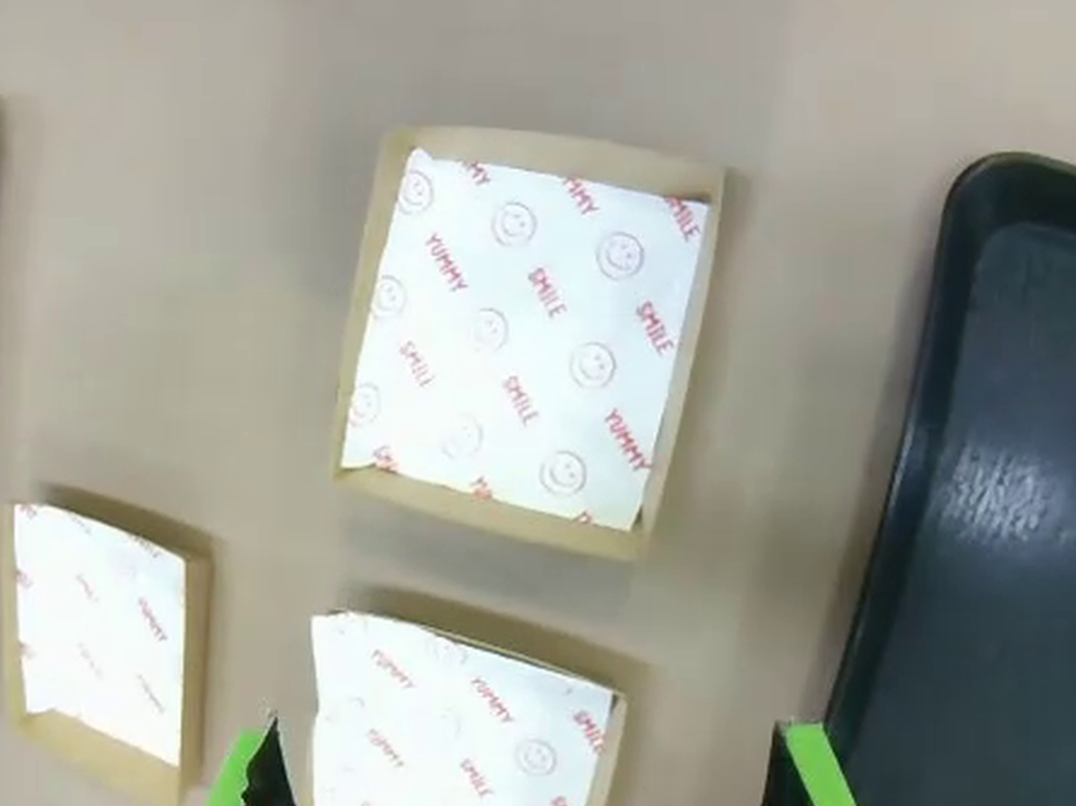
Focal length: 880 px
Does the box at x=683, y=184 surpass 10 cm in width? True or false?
True.

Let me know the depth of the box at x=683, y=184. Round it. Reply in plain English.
Seen from the camera, the box at x=683, y=184 lies at a depth of 12 in.

